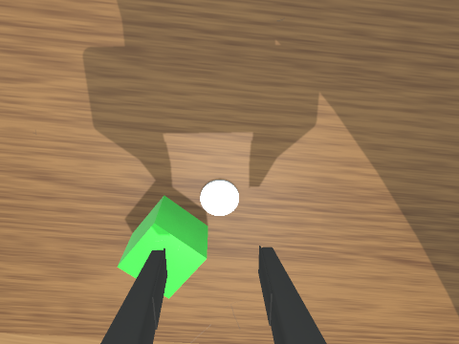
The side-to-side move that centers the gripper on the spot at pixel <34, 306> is 5.2 inches to the left.
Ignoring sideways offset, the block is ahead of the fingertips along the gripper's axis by 0.9 inches.
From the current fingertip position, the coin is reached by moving 0.2 inches to the right, 0.3 inches up and 2.3 inches forward.
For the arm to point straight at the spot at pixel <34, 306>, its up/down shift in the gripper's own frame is 3.2 inches down.
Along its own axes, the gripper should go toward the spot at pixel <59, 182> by 3.8 inches to the left and 0.6 inches up.
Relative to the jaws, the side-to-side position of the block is 0.9 inches to the left.
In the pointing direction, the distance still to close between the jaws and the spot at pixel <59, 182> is 2.4 inches.
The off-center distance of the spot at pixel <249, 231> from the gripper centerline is 1.0 inches to the right.
